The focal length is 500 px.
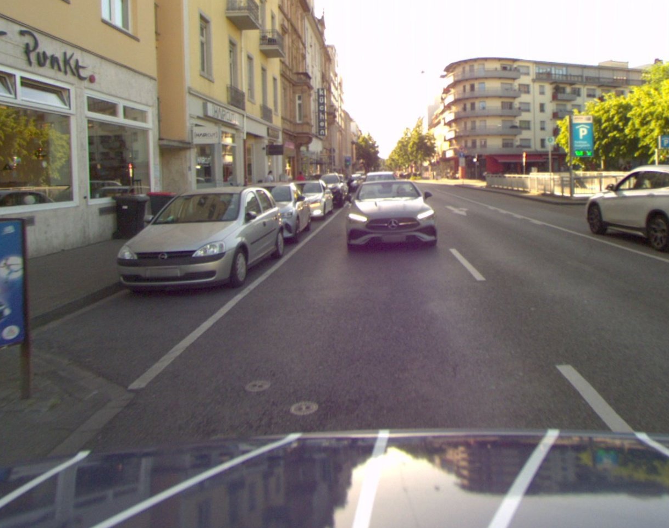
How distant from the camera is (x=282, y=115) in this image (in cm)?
3194

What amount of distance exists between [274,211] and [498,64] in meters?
70.0

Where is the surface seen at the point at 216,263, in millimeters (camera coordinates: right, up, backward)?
(-1539, 36, -6956)

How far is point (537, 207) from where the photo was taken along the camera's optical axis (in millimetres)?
22897

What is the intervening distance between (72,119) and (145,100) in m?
3.41

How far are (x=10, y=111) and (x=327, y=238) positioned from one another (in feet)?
23.9

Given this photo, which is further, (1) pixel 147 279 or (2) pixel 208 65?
(2) pixel 208 65

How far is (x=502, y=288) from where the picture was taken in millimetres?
7409

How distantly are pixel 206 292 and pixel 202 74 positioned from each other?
44.7 feet

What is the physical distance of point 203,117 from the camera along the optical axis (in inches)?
723

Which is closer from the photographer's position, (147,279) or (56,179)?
(147,279)

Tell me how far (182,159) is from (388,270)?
35.7 ft

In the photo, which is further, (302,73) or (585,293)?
(302,73)

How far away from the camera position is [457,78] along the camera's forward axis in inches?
2798

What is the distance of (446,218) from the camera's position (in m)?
17.9

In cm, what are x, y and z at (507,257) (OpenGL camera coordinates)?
(349, 13, -982)

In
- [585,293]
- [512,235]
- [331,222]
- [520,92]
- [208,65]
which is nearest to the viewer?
[585,293]

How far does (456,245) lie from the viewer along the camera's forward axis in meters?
11.6

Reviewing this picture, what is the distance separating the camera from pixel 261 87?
2656 cm

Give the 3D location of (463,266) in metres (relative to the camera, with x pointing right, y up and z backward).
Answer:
(2.41, -0.04, -9.16)

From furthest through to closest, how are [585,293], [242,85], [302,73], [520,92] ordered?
[520,92] > [302,73] > [242,85] > [585,293]

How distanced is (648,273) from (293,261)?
6439mm

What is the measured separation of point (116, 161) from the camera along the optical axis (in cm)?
1473
